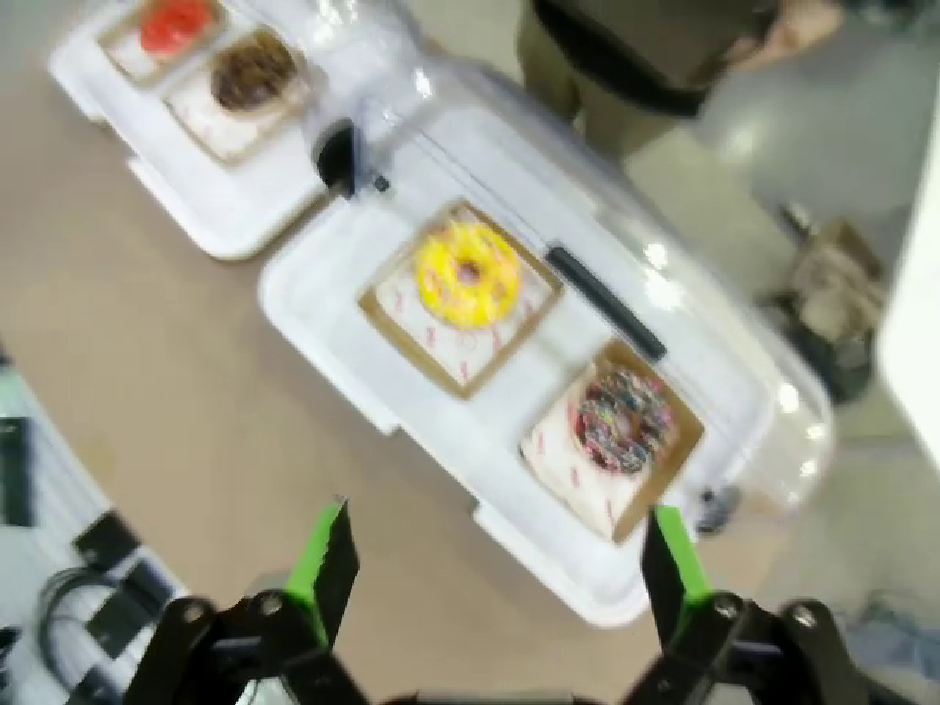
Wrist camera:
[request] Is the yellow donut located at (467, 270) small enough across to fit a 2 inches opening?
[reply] No.
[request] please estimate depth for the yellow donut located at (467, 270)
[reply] 46.8 centimetres.
